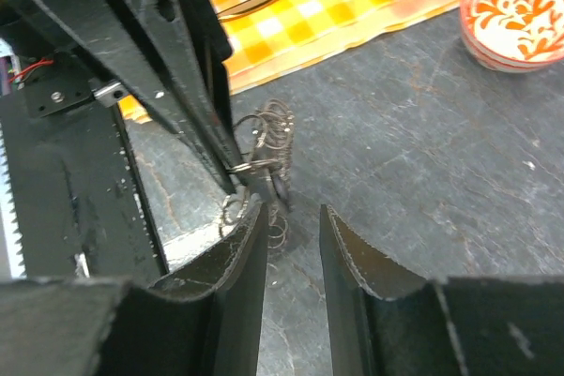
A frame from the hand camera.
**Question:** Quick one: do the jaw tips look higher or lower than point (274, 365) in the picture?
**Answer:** higher

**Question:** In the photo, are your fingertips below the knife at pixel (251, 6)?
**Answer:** yes

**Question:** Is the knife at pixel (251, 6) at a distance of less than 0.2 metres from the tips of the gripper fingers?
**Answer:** no

